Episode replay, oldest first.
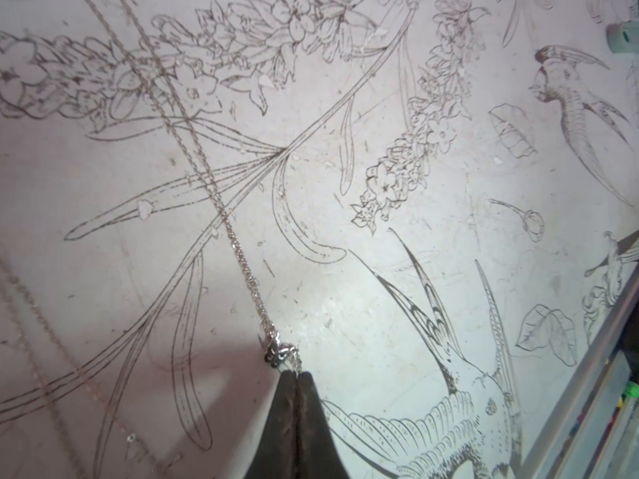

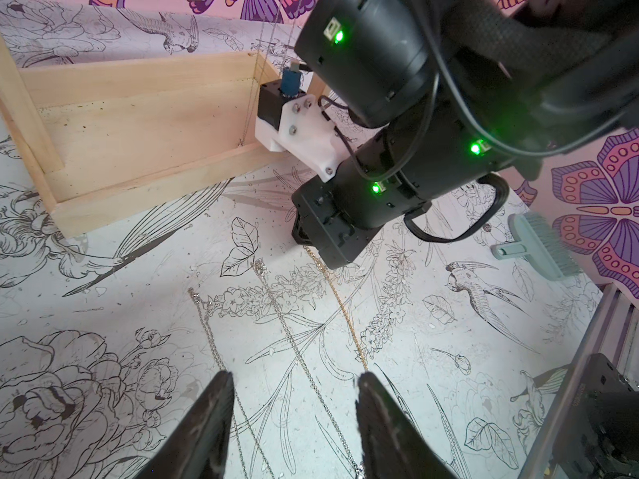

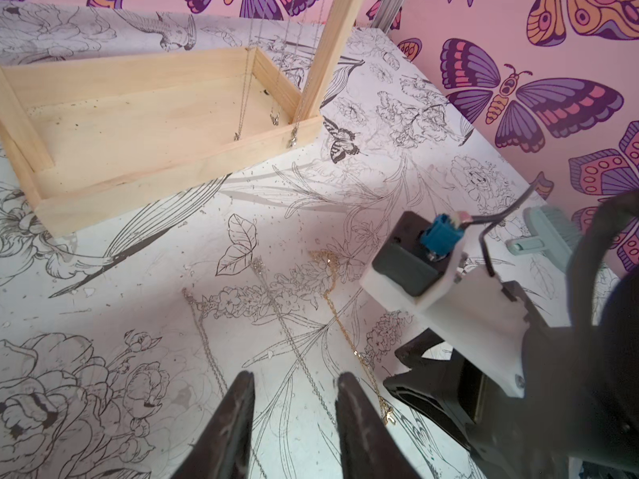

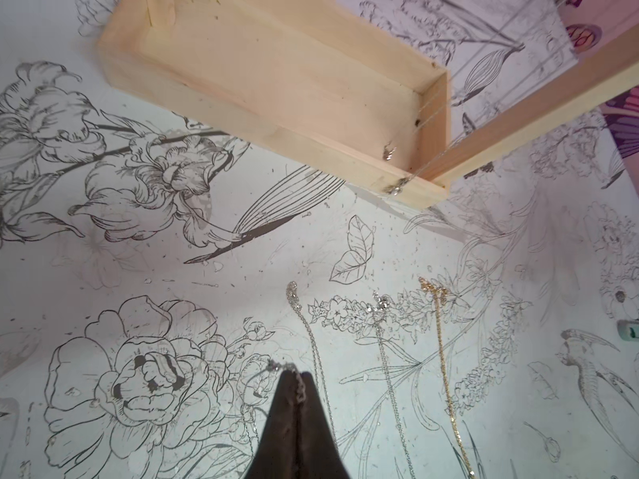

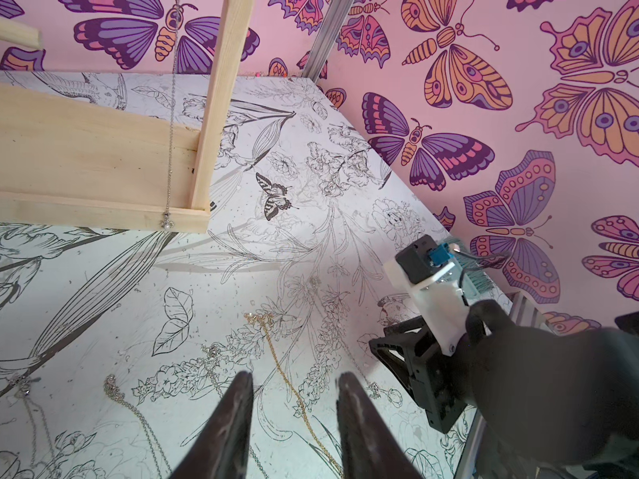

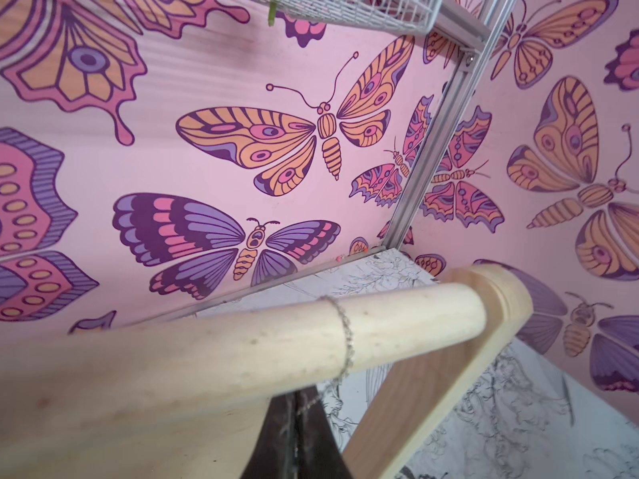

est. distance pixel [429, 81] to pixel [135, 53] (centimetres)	46.1
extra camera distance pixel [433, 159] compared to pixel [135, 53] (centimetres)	36.4
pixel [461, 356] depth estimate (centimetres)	9.6
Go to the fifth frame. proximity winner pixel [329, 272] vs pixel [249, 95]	pixel [329, 272]
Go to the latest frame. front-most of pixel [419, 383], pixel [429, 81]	pixel [419, 383]
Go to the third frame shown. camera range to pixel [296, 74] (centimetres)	44.3
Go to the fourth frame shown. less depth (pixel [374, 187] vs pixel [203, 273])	pixel [203, 273]
